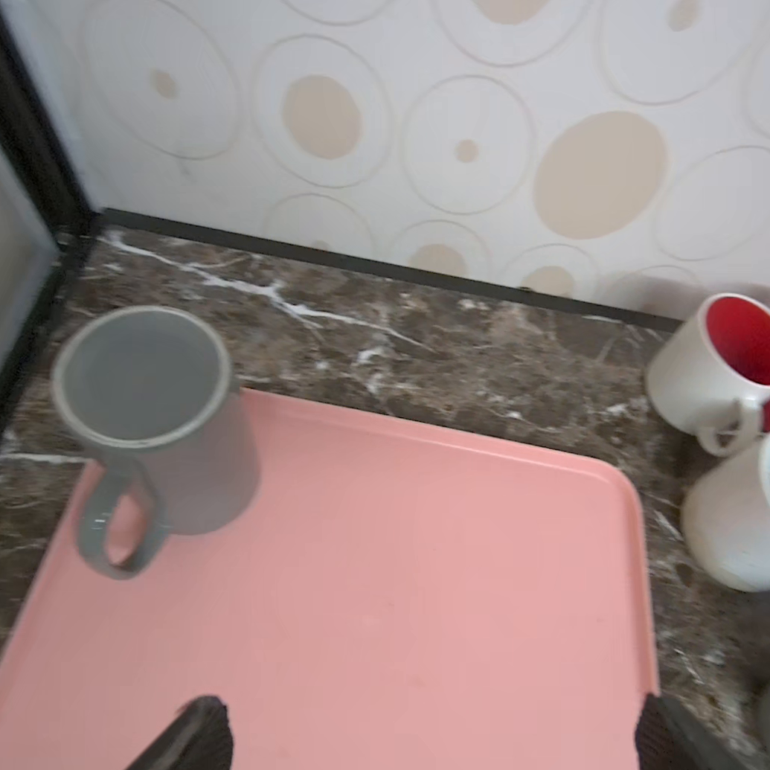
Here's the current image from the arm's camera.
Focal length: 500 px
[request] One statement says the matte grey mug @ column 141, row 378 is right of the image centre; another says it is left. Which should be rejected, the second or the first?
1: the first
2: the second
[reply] 1: the first
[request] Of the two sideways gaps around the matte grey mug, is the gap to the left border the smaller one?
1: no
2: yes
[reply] 2: yes
